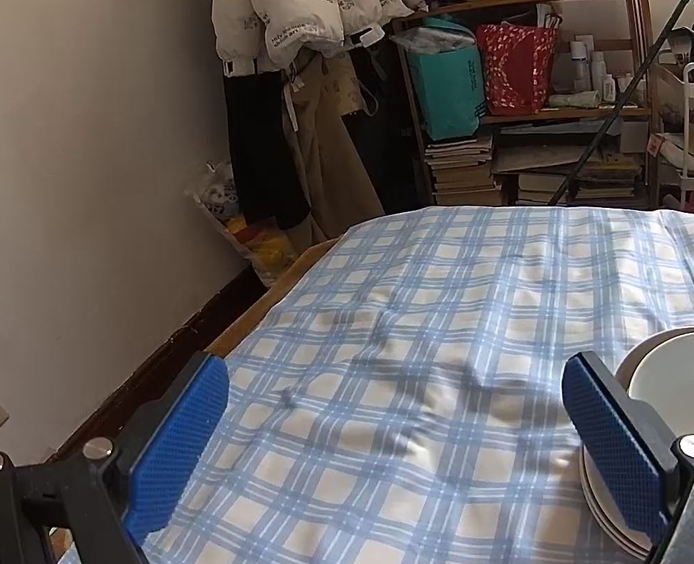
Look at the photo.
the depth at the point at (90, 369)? 99.4 cm
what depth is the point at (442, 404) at 34.8 cm
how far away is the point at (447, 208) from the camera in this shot 68.1 cm
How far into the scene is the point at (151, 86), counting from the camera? 105.5 cm
